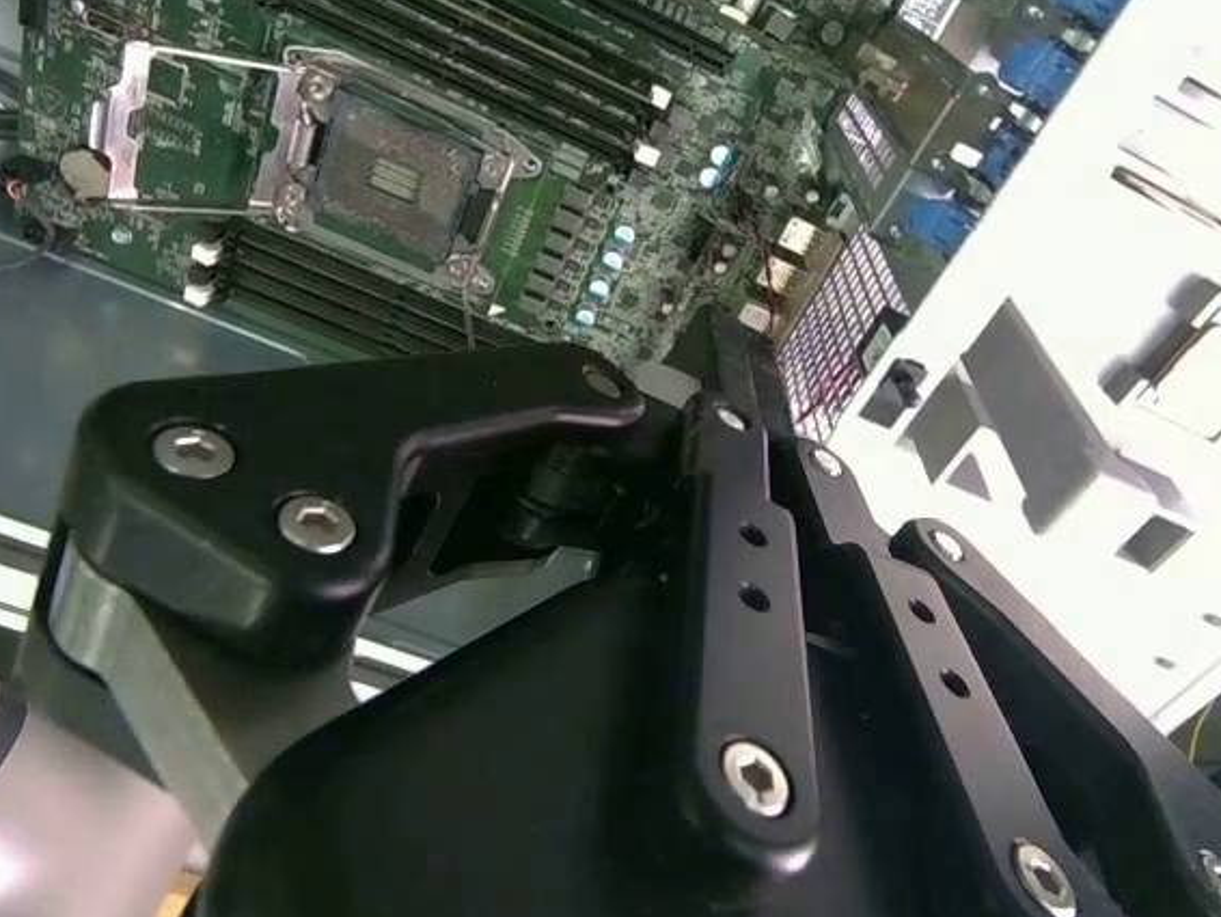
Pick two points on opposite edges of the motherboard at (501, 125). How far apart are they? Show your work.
Real size ≈ 31.5 cm
Endpoints: (22, 125), (822, 125)
Size in the image = 822 - 22 = 800 px
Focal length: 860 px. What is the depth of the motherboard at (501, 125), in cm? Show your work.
Depth = focal length × real size / size in the image = 860 × 31.5 / 800 = 33.9 cm
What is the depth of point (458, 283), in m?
0.36
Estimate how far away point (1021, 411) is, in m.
0.31
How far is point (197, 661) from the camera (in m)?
0.07
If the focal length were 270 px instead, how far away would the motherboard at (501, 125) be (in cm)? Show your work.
Depth = focal length × real size / size in the image = 270 × 31.5 / 800 = 10.6 cm
